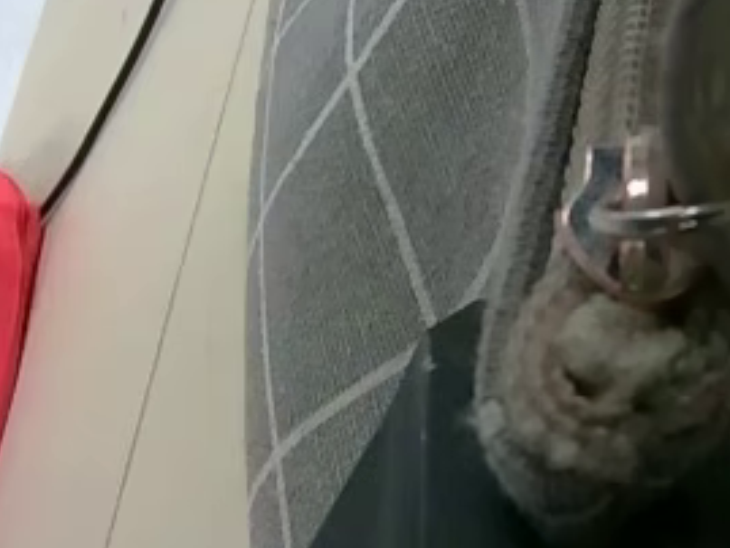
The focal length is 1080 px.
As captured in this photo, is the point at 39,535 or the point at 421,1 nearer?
the point at 421,1

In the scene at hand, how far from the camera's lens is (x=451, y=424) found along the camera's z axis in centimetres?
6.8

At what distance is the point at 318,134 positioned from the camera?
14.5cm

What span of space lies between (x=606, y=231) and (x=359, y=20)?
90 mm

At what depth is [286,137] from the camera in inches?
6.06

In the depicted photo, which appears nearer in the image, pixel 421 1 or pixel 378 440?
pixel 378 440

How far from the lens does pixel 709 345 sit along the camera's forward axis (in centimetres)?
6.1

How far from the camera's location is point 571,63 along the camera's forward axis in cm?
9.2

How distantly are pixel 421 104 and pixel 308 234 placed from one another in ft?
0.081

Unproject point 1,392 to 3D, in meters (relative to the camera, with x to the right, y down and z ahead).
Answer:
(-0.123, 0.040, 0.377)

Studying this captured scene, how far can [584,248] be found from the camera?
64mm

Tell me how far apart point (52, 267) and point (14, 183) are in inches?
2.99

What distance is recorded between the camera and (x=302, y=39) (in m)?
0.160

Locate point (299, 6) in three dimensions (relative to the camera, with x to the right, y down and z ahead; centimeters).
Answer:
(-1.0, -4.2, 16.8)

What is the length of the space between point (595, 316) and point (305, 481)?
65 mm

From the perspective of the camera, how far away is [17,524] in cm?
35.0

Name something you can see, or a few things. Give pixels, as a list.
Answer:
- metal clip ring (671, 215)
